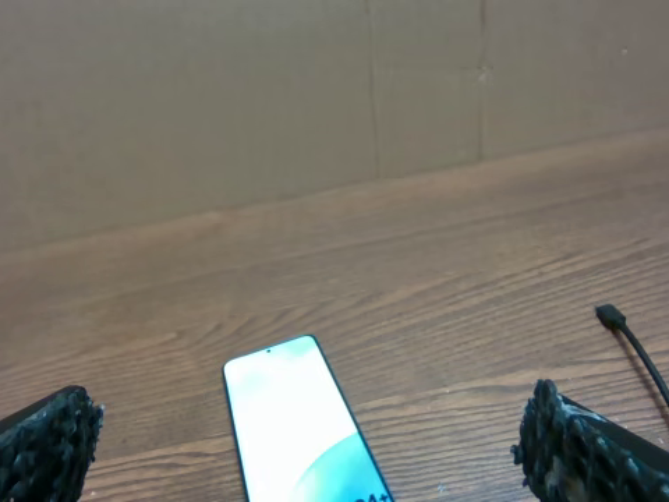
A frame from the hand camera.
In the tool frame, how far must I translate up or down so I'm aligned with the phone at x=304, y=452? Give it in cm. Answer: 15.4 cm down
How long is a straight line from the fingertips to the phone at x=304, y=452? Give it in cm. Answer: 19.4 cm
